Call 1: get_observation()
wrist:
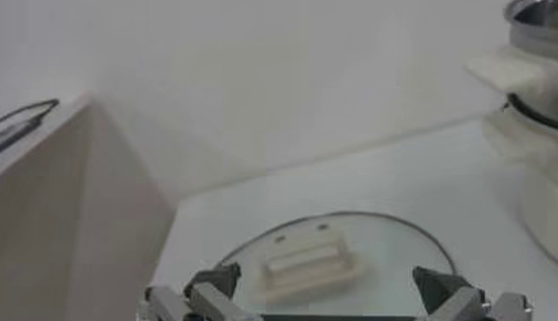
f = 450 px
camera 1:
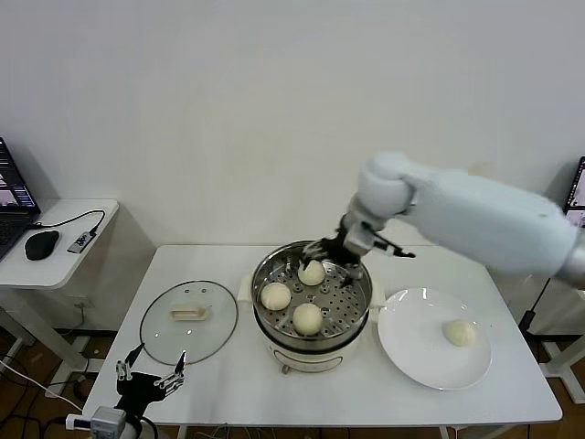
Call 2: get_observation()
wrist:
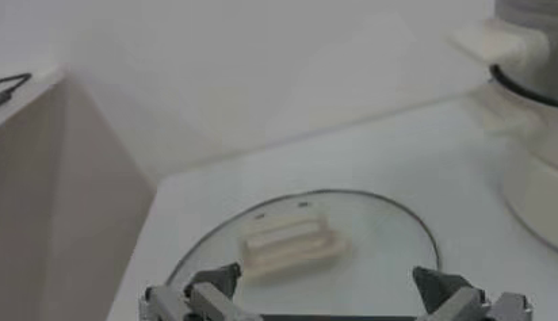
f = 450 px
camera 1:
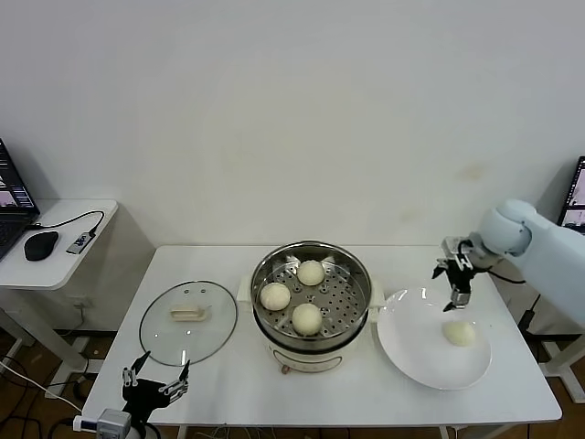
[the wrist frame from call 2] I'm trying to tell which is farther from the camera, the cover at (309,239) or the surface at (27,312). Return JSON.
{"answer": "surface at (27,312)"}
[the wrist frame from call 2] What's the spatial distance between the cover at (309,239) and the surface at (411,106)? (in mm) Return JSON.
{"answer_mm": 368}
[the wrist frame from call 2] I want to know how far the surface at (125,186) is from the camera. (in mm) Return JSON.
{"answer_mm": 760}
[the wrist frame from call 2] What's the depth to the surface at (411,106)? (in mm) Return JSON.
{"answer_mm": 704}
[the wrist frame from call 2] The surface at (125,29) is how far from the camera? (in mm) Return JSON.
{"answer_mm": 649}
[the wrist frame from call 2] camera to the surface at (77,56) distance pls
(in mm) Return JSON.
{"answer_mm": 666}
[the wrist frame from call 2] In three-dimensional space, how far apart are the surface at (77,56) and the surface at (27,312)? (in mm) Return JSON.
{"answer_mm": 519}
